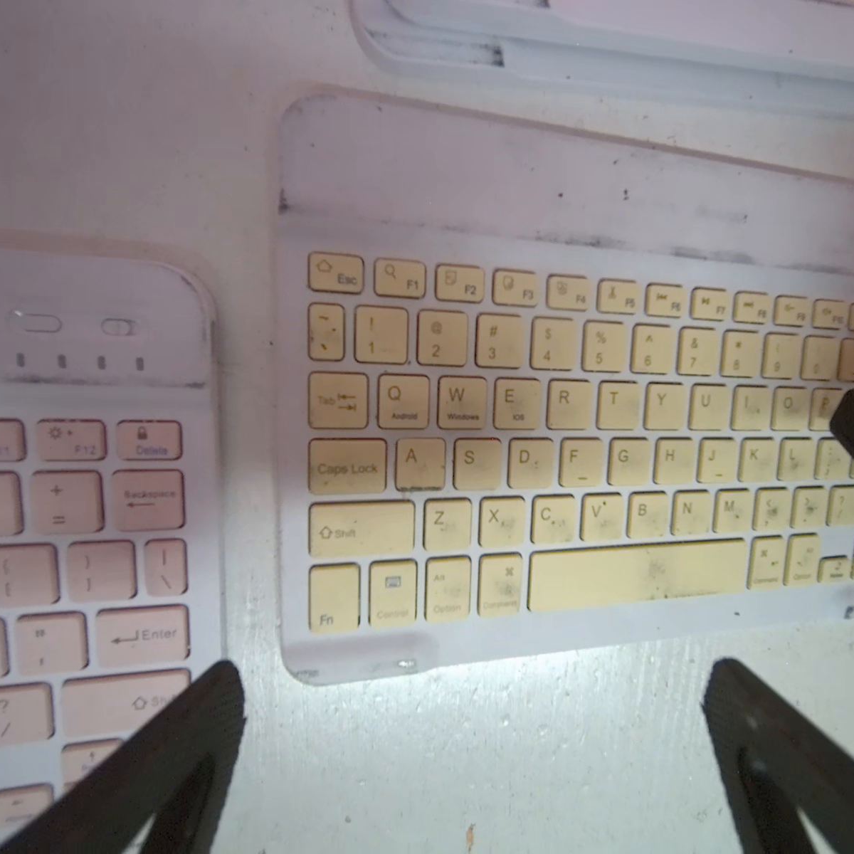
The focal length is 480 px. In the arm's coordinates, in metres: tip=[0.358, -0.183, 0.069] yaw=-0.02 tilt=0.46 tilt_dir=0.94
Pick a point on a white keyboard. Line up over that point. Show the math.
White keyboard: at (3, 478)
Where the gripper would land: (426, 583)
Gap right in the picture ≈ -0.102 m
Gap up in the picture ≈ 0.036 m
Picture right, in the arm's axes = (cos(yaw), sin(yaw)) = (cos(-0.02), sin(-0.02)) = (1.000, -0.020)
Picture up, in the arm's axes = (-sin(yaw), cos(yaw)) = (0.020, 1.000)
Move = gap right × picture right + gap up × picture up = -0.102 × (1.000, -0.020) + 0.036 × (0.020, 1.000) = (-0.101, 0.038) m
Target = tip + move = (0.358, -0.183) + (-0.101, 0.038) = (0.257, -0.145) m
Length of the move = √((-0.101)² + 0.038²) = 0.108 m
Lined up already (within 0.02 m)? 0.108 ≥ 0.02, so no
